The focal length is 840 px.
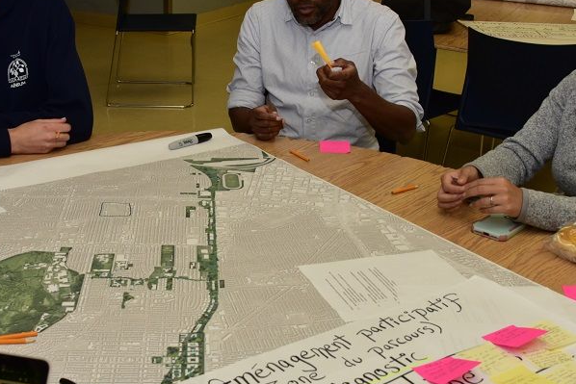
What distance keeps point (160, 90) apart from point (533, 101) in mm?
2870

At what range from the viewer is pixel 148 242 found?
1.72m

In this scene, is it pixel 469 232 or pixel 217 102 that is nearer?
pixel 469 232

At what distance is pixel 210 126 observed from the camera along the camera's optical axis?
16.2 feet

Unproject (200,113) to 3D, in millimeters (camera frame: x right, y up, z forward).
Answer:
(-550, 496, 5259)

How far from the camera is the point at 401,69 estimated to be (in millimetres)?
2692

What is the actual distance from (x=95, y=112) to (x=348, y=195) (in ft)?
11.8

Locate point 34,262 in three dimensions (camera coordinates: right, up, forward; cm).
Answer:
(-50, -14, 161)

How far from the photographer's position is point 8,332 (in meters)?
1.39

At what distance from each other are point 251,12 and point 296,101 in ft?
1.10

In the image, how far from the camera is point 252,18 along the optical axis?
2.75 meters

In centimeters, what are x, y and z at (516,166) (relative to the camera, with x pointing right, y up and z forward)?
(59, 6, 222)

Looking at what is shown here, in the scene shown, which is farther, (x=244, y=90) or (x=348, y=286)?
(x=244, y=90)

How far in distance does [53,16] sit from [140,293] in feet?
4.25

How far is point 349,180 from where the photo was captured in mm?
2095

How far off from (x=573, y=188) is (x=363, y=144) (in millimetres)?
743

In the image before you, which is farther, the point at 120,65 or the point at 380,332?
the point at 120,65

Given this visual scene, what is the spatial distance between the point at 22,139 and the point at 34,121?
0.24ft

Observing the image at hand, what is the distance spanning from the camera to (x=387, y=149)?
310 centimetres

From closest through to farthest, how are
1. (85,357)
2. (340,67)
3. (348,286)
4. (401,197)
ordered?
(85,357) < (348,286) < (401,197) < (340,67)

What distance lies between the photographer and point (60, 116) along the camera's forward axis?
7.92 feet

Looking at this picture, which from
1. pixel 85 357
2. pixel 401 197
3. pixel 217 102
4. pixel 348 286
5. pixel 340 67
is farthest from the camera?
pixel 217 102

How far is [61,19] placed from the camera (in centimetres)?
253
